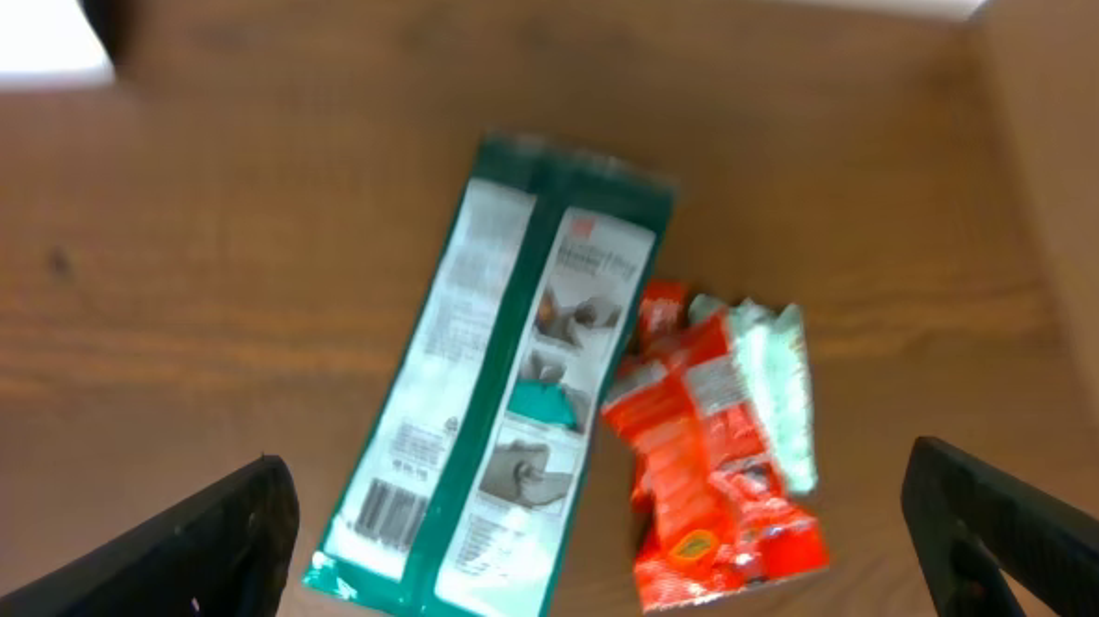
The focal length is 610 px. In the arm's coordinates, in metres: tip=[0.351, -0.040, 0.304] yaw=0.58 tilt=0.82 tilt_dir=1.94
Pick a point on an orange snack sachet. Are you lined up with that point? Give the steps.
Orange snack sachet: at (733, 539)
Where the gripper would land if it went straight down: (482, 511)
Error right in the image ≈ 0.149 m
Error up in the image ≈ -0.015 m
Image right, in the arm's axes = (cos(yaw), sin(yaw)) = (cos(0.58), sin(0.58)) = (0.836, 0.548)
Image up, in the arm's axes = (-sin(yaw), cos(yaw)) = (-0.548, 0.836)
Move = error right · image right + error up · image up = 0.149 · (0.836, 0.548) + (-0.015) · (-0.548, 0.836) = (0.133, 0.069) m
Target = tip + move = (0.351, -0.040) + (0.133, 0.069) = (0.484, 0.029) m
Distance to move = √(0.133² + 0.069²) = 0.150 m
Lined up (within 0.02 m)? 0.150 ≥ 0.02, so no
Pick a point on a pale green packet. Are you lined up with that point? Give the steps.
Pale green packet: at (445, 536)
Where the gripper would land if it went straight down: (482, 511)
Error right in the image ≈ -0.020 m
Error up in the image ≈ -0.013 m
Image right, in the arm's axes = (cos(yaw), sin(yaw)) = (cos(0.58), sin(0.58)) = (0.836, 0.548)
Image up, in the arm's axes = (-sin(yaw), cos(yaw)) = (-0.548, 0.836)
Move = error right · image right + error up · image up = -0.020 · (0.836, 0.548) + (-0.013) · (-0.548, 0.836) = (-0.010, -0.022) m
Target = tip + move = (0.351, -0.040) + (-0.010, -0.022) = (0.341, -0.062) m
Distance to move = √((-0.010)² + (-0.022)²) = 0.024 m
Lined up (within 0.02 m)? 0.024 ≥ 0.02, so no
